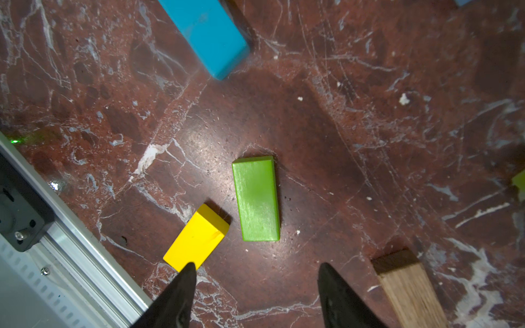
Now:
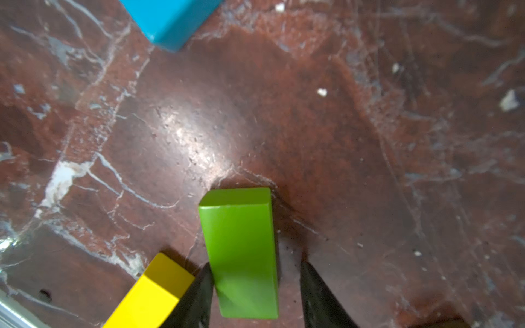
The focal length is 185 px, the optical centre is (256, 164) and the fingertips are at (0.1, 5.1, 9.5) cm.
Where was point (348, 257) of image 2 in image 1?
[325, 203]
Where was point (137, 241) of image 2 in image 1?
[190, 196]
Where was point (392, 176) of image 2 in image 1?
[345, 146]
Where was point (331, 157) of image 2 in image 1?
[308, 135]
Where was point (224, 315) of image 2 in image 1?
[246, 239]
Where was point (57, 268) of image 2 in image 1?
[136, 218]
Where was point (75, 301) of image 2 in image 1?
[143, 244]
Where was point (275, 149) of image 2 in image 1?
[275, 132]
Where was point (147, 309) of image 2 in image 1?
[196, 237]
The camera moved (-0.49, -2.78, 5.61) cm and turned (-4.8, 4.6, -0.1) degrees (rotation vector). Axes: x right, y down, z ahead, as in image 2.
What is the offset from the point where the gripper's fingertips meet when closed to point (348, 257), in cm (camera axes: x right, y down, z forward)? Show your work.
Match in image 1: (325, 203)
Lens distortion: small
Corrected for the turn = (325, 203) rotated by (4.8, -4.6, 0.1) degrees = (308, 186)
Shift in y = 186 - 257 = -71 px
Pixels from centre = 186 - 164 = 22 px
Depth = (focal length * move down - pixels from centre * move ahead) / shift = (185 * (-2.78) - 22 * 5.61) / (-71) = (-514.3 - 123.42) / (-71) = -637.72 / (-71) = 9.0 cm
Right of the camera: about 4.5 cm
Down from the camera: about 4.2 cm
From the fingertips = (right, down, depth) - fingertips = (4.5, 4.2, 9.0) - (0.1, 5.1, 9.5) = (4.4, -0.9, -0.5) cm
If I closed now, would that point be between the fingertips? maybe
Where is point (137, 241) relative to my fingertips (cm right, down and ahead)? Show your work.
Match in image 1: (190, 196)
Lens distortion: small
Corrected for the turn = (190, 196) rotated by (4.8, -4.6, 0.1) degrees = (174, 181)
Shift in y = 181 - 241 = -60 px
Pixels from centre = 181 - 164 = 17 px
Depth = (focal length * move down - pixels from centre * move ahead) / shift = (185 * (-2.78) - 17 * 5.61) / (-60) = (-514.3 - 95.37) / (-60) = -609.67 / (-60) = 10.2 cm
Right of the camera: about -6.6 cm
Down from the camera: about 4.0 cm
From the fingertips = (right, down, depth) - fingertips = (-6.6, 4.0, 10.2) - (0.1, 5.1, 9.5) = (-6.7, -1.1, 0.7) cm
If I closed now, would that point be between the fingertips? no
